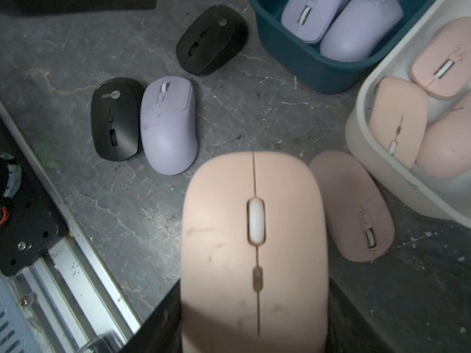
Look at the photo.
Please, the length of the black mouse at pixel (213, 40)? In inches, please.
3.6 in
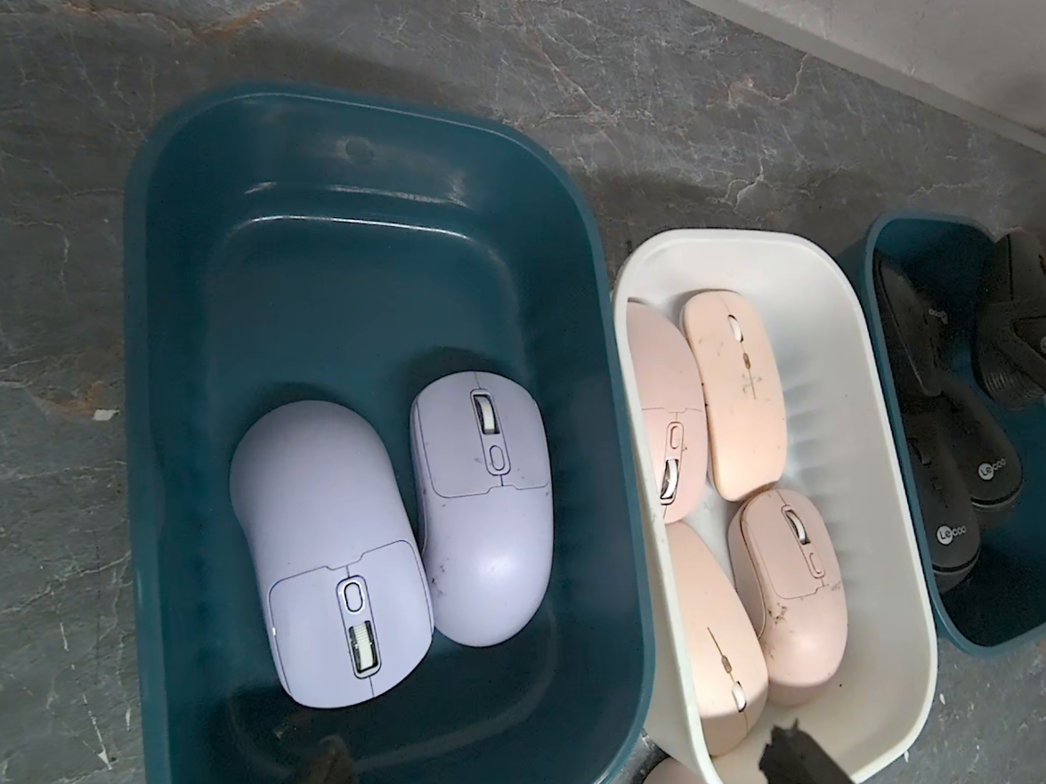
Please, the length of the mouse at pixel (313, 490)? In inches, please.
4.3 in
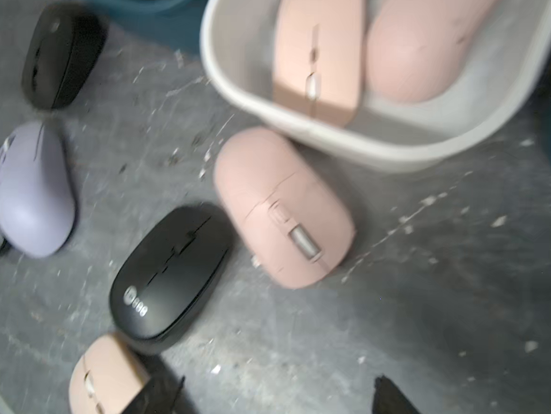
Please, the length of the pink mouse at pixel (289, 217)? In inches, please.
3.9 in
